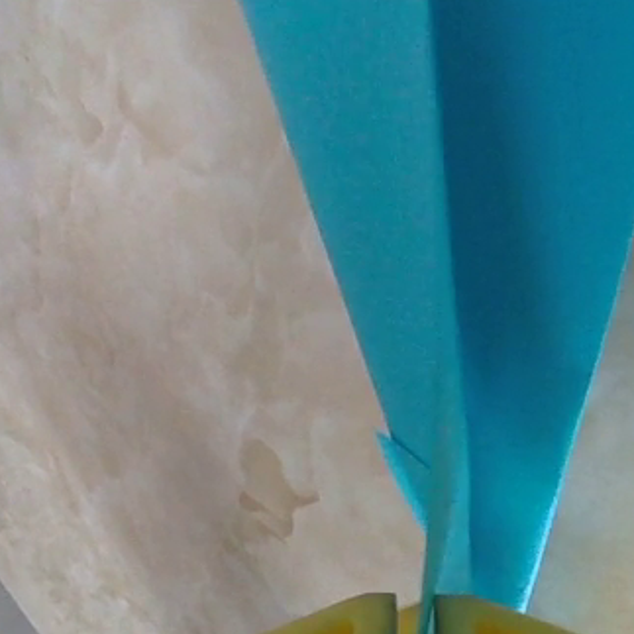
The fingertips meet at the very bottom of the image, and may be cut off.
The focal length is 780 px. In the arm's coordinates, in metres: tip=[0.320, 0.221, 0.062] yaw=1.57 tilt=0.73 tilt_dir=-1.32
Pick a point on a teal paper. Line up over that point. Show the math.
Teal paper: at (472, 26)
Going straight down, the gripper lands at: (626, 415)
Offset right in the picture ≈ -0.032 m
Offset up in the picture ≈ 0.056 m
Picture right, in the arm's axes = (cos(yaw), sin(yaw)) = (cos(1.57), sin(1.57)) = (0.001, 1.000)
Picture up, in the arm's axes = (-sin(yaw), cos(yaw)) = (-1.000, 0.001)
Move = offset right × picture right + offset up × picture up = -0.032 × (0.001, 1.000) + 0.056 × (-1.000, 0.001) = (-0.056, -0.032) m
Goal = tip + move = (0.320, 0.221) + (-0.056, -0.032) = (0.264, 0.189) m
Length of the move = √((-0.056)² + (-0.032)²) = 0.064 m
Lined up before moving (within 0.02 m)? 0.064 ≥ 0.02, so no
